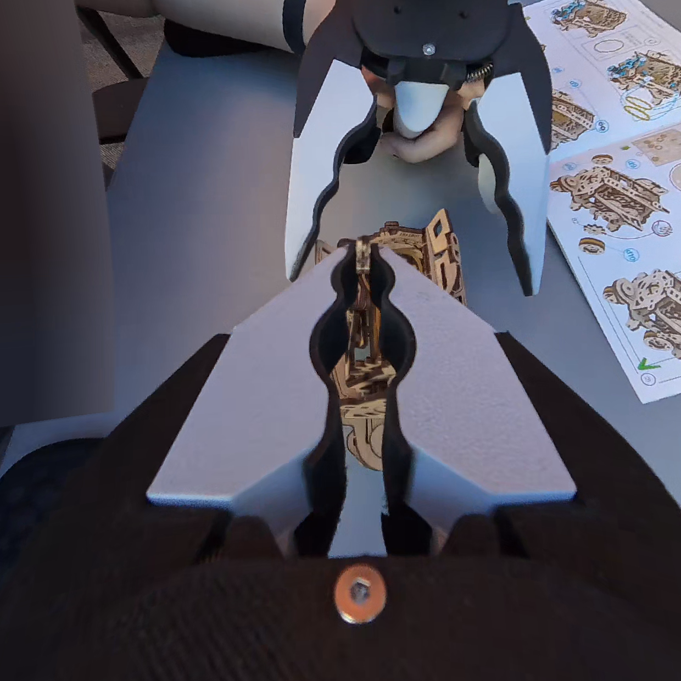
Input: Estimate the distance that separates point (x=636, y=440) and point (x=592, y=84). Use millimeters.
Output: 228 mm.
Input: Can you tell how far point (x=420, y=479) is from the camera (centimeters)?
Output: 7.2 cm.
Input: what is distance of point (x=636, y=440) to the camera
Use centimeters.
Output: 20.9 cm.
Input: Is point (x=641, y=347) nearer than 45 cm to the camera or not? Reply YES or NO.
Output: YES.
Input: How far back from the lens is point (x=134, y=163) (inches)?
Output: 14.1 in.
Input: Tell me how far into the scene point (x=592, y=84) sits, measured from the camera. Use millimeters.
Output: 268 mm.
